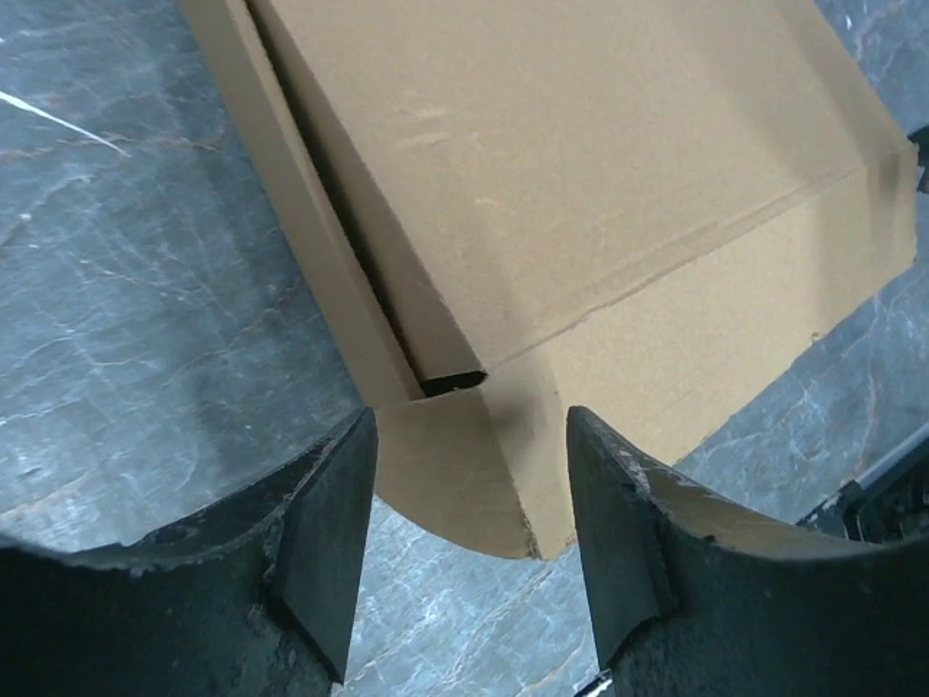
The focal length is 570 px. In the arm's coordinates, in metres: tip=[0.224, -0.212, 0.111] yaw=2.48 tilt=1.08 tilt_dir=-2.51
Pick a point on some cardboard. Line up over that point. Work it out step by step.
Cardboard: at (611, 206)
Going straight down, the gripper lands at: (461, 420)
Offset right in the image ≈ 0.052 m
Offset up in the image ≈ 0.067 m
Image right, in the arm's axes = (cos(yaw), sin(yaw)) = (cos(2.48), sin(2.48)) = (-0.789, 0.614)
Image up, in the arm's axes = (-sin(yaw), cos(yaw)) = (-0.614, -0.789)
Move = offset right × image right + offset up × image up = 0.052 × (-0.789, 0.614) + 0.067 × (-0.614, -0.789) = (-0.082, -0.021) m
Target = tip + move = (0.224, -0.212) + (-0.082, -0.021) = (0.142, -0.233) m
Length of the move = √((-0.082)² + (-0.021)²) = 0.085 m
Lined up already (within 0.02 m)? 0.085 ≥ 0.02, so no
